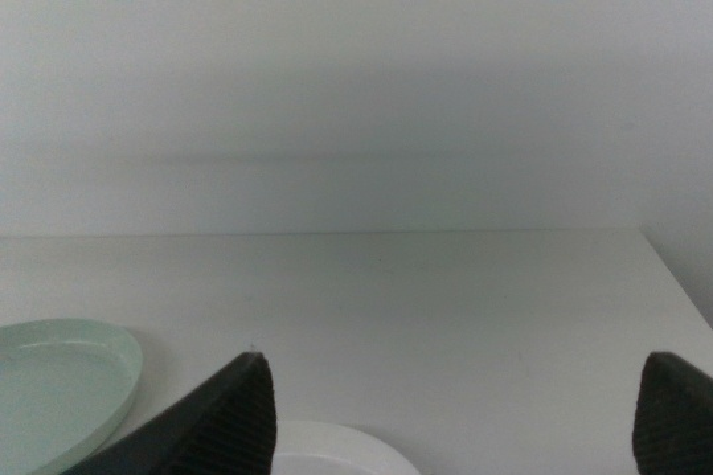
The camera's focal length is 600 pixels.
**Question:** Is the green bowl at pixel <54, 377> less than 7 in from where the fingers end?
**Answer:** no

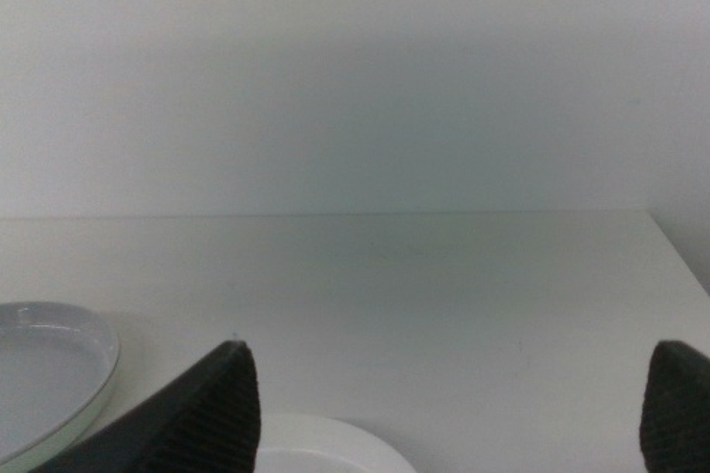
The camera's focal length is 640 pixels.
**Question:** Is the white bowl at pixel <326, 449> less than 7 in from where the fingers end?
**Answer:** no

